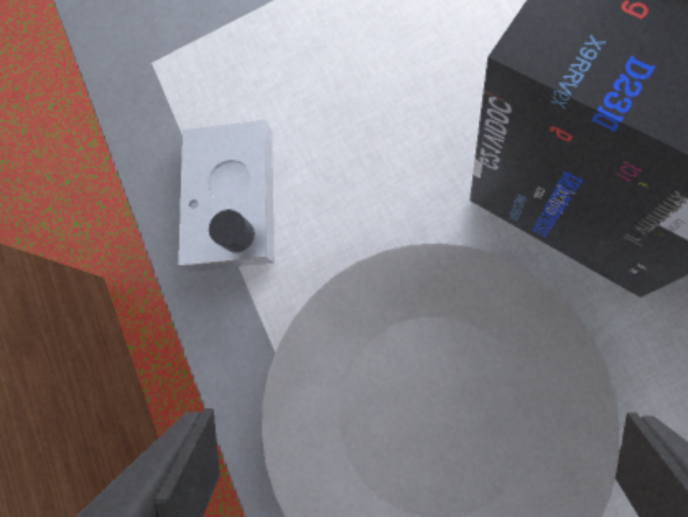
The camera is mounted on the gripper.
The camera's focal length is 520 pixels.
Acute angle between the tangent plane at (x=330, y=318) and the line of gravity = 64°
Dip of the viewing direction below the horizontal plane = 72°
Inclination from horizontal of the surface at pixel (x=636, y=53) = 0°
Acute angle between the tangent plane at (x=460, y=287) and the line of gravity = 64°
